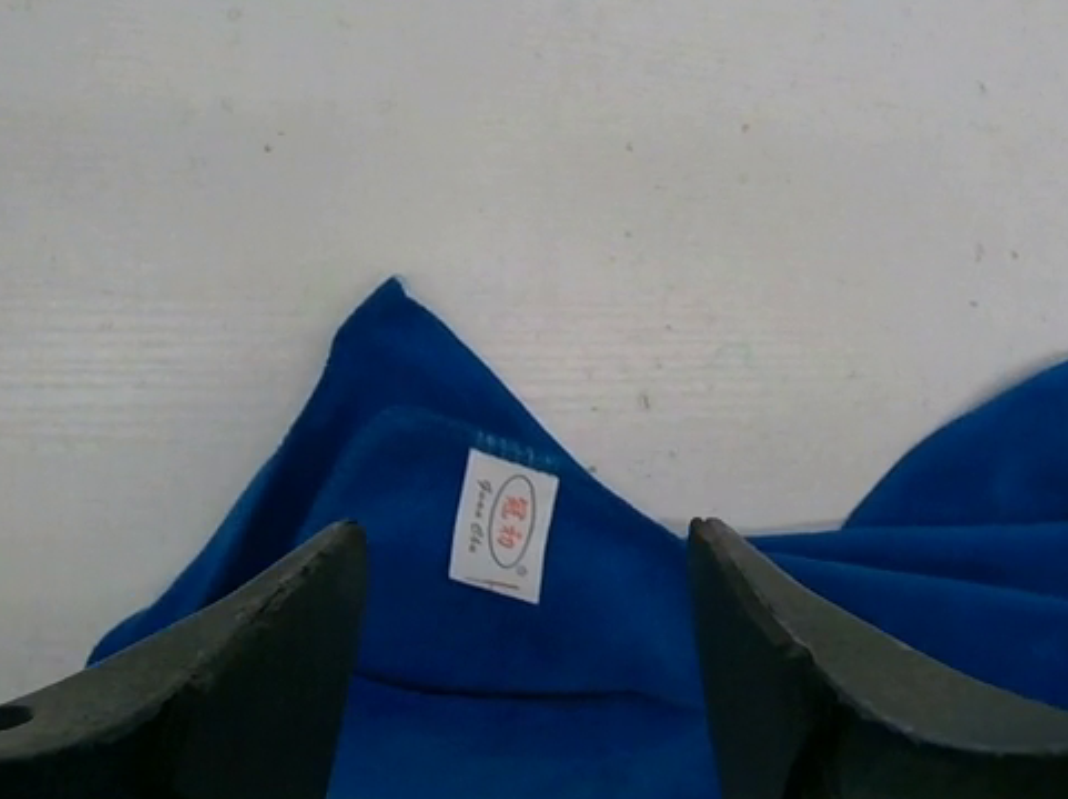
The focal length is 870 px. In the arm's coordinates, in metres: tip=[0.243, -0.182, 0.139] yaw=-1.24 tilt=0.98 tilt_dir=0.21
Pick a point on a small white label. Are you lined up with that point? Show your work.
Small white label: at (505, 504)
Going straight down, the gripper lands at: (481, 522)
Gap right in the picture ≈ 0.006 m
Gap up in the picture ≈ 0.005 m
Picture right, in the arm's axes = (cos(yaw), sin(yaw)) = (cos(-1.24), sin(-1.24)) = (0.325, -0.946)
Picture up, in the arm's axes = (-sin(yaw), cos(yaw)) = (0.946, 0.325)
Move = gap right × picture right + gap up × picture up = 0.006 × (0.325, -0.946) + 0.005 × (0.946, 0.325) = (0.007, -0.004) m
Target = tip + move = (0.243, -0.182) + (0.007, -0.004) = (0.250, -0.186) m
Length of the move = √(0.007² + (-0.004)²) = 0.008 m
Lined up (within 0.02 m)? 0.008 < 0.02, so yes
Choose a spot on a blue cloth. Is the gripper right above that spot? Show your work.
Blue cloth: at (1062, 549)
Going straight down, the gripper lands at: (481, 522)
Gap right in the picture ≈ 0.207 m
Gap up in the picture ≈ -0.010 m
Picture right, in the arm's axes = (cos(yaw), sin(yaw)) = (cos(-1.24), sin(-1.24)) = (0.325, -0.946)
Picture up, in the arm's axes = (-sin(yaw), cos(yaw)) = (0.946, 0.325)
Move = gap right × picture right + gap up × picture up = 0.207 × (0.325, -0.946) + (-0.010) × (0.946, 0.325) = (0.058, -0.199) m
Target = tip + move = (0.243, -0.182) + (0.058, -0.199) = (0.301, -0.381) m
Length of the move = √(0.058² + (-0.199)²) = 0.207 m
Lined up (within 0.02 m)? 0.207 ≥ 0.02, so no
